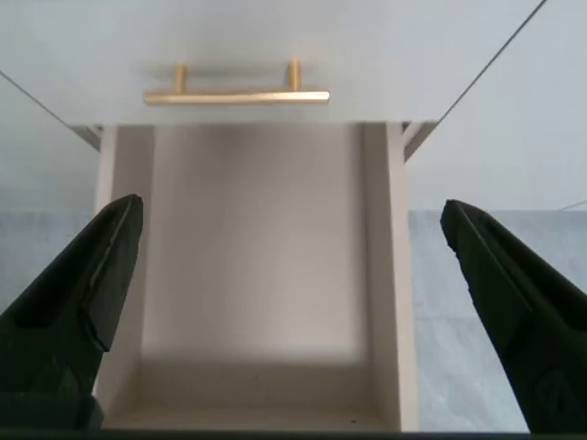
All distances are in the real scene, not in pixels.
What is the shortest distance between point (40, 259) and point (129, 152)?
2.008 feet

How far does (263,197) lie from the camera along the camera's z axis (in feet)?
2.022

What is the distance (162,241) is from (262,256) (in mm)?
152

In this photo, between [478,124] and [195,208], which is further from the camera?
[195,208]

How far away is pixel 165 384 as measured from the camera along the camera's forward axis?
0.546 m

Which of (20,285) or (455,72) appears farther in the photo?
(20,285)

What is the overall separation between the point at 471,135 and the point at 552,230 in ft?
2.065

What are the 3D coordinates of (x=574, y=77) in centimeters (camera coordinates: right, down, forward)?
(22.6, -11.5, 33.6)

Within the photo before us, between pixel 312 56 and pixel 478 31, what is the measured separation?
0.365 ft

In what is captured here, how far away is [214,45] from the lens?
0.279 meters

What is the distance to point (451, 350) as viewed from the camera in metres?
0.896

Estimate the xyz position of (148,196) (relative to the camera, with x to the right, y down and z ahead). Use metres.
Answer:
(-0.213, -0.035, 0.574)

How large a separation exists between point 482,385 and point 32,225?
1.114 m

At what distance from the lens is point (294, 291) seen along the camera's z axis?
1.939 ft

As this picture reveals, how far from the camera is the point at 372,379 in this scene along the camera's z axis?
549mm

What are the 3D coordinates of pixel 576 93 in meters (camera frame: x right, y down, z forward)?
(0.248, -0.111, 0.366)

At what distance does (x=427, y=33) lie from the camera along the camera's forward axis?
27.1 centimetres

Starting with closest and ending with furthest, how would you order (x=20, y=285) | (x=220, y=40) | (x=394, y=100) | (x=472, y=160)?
(x=220, y=40) → (x=394, y=100) → (x=472, y=160) → (x=20, y=285)

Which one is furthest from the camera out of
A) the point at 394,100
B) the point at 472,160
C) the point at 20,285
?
the point at 20,285

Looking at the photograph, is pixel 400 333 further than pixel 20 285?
No

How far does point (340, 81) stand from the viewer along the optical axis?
0.337 metres

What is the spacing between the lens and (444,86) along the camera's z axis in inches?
13.63

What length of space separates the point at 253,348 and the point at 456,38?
1.490 ft
